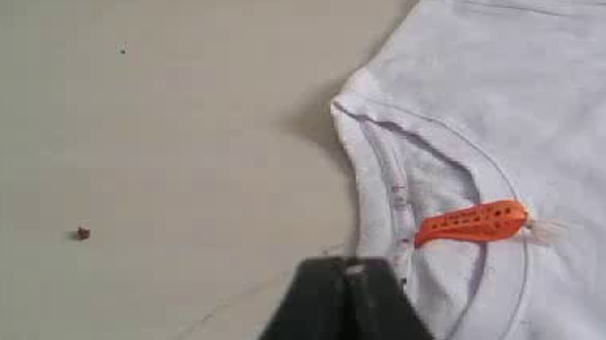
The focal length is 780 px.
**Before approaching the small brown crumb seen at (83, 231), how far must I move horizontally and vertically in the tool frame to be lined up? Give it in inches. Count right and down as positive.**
(-5.1, 4.8)

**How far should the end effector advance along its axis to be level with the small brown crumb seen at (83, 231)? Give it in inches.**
9.4

